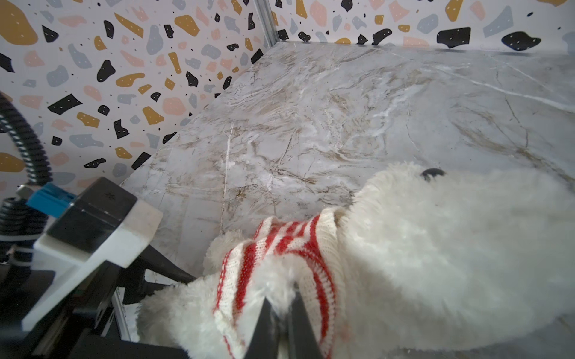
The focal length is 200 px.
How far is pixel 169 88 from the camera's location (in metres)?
0.575

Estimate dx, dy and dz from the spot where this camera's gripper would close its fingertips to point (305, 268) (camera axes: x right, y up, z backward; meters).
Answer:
(0.013, 0.005, -0.013)

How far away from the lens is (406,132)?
32.7cm

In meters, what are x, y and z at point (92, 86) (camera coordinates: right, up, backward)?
(-0.440, 0.197, -0.468)

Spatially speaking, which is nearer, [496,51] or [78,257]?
[78,257]

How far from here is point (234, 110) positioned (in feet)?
1.744

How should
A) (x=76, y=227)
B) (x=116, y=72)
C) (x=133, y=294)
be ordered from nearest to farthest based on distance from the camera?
(x=76, y=227) < (x=133, y=294) < (x=116, y=72)

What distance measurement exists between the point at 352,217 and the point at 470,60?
0.443 metres

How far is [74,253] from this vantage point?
116mm

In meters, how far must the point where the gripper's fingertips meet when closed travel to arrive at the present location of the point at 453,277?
0.092

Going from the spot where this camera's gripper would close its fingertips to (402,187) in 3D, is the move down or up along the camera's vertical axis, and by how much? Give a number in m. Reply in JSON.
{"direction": "up", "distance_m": 0.044}

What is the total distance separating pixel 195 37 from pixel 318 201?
0.570 m

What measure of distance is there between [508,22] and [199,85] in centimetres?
71.0

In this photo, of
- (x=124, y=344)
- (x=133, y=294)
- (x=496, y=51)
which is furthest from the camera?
(x=496, y=51)

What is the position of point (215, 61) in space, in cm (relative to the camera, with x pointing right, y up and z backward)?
(-21.0, 33.8, -63.4)

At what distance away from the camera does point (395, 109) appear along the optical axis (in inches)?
14.23

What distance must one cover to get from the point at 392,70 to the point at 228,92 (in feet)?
1.409

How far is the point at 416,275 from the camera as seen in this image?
0.358 feet

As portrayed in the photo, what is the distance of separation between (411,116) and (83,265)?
1.405 feet

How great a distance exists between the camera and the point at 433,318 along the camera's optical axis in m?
0.111

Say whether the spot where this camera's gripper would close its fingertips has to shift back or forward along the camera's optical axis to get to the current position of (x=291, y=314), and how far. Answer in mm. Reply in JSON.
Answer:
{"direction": "back", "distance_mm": 22}

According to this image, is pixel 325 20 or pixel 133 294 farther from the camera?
pixel 325 20

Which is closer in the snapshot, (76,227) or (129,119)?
(76,227)

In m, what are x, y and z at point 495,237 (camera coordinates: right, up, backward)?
(0.114, -0.031, -0.108)

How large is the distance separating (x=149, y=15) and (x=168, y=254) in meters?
0.529

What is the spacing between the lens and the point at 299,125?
16.49 inches

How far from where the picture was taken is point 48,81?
1.381ft
